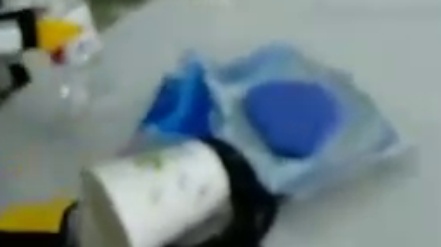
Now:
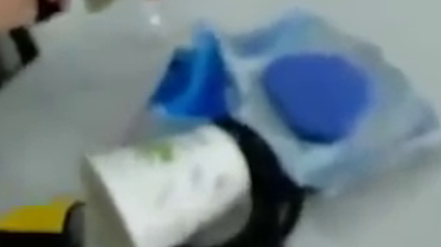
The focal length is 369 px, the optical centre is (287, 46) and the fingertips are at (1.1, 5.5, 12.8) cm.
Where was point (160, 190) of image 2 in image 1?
[152, 195]
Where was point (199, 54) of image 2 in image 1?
[186, 81]
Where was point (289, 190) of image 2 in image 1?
[264, 197]
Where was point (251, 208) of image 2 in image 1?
[231, 212]
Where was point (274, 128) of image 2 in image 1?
[252, 145]
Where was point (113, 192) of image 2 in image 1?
[111, 194]
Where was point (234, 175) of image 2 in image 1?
[215, 184]
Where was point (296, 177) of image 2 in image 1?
[270, 186]
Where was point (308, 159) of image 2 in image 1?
[282, 171]
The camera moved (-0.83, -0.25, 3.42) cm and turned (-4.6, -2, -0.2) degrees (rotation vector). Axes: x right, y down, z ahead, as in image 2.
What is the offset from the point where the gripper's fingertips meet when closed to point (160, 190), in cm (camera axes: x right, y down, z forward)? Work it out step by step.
Same point in image 1: (152, 195)
Lens distortion: too large to triangulate
Depth by eye ≈ 16.2 cm
Right of the camera ≈ -6.2 cm
Down from the camera ≈ 7.0 cm
Offset = (right, down, depth) - fingertips = (-6.2, 7.0, 16.2) - (1.1, 5.5, 12.8) = (-7.3, 1.5, 3.4) cm
Would closing now pinch that exact spot? no
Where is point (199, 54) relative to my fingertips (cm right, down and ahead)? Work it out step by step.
Same point in image 1: (186, 81)
Lens distortion: small
With the camera's turn undone = (186, 81) rotated by (4.6, 2, 0.2) degrees = (200, 51)
Shift in y = 51 - 54 = -3 px, too small to triangulate
Depth by eye ≈ 32.2 cm
Right of the camera = (x - centre x) * depth / focal length = (199 - 287) * 32.2 / 369 = -7.7 cm
Down from the camera = (y - centre y) * depth / focal length = (54 - 46) * 32.2 / 369 = 0.7 cm
Offset = (right, down, depth) - fingertips = (-7.7, 0.7, 32.2) - (1.1, 5.5, 12.8) = (-8.8, -4.8, 19.4) cm
Would closing now pinch that exact spot? no
